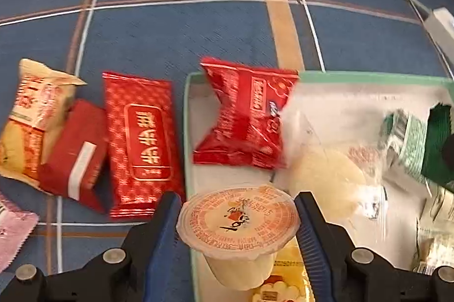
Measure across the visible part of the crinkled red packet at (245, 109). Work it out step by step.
Physical size ≈ 7.4 cm
Endpoints: (241, 165), (249, 66)
Apparent size = √((249 − 241)² + (165 − 66)²) = 99 px
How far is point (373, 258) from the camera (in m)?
0.073
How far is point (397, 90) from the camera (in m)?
0.282
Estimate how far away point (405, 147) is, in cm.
22.6
